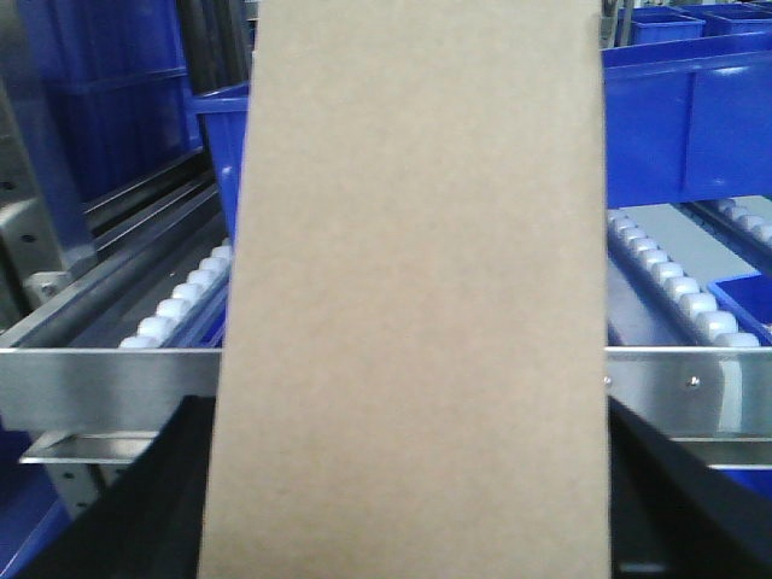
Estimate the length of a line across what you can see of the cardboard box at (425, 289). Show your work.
Real span ~ 5.1 cm
Edge pixels: (232, 289), (604, 289)
Span in pixels = 604 - 232 = 372 px
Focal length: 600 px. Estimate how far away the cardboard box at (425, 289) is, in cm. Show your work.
Distance from the camera = focal length * real span / span in pixels = 600 * 5.1 / 372 = 8.2 cm
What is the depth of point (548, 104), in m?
0.084
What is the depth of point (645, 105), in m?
0.708
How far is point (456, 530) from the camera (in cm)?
7.9
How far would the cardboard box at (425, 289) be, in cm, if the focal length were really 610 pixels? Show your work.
Distance from the camera = focal length * real span / span in pixels = 610 * 5.1 / 372 = 8.4 cm
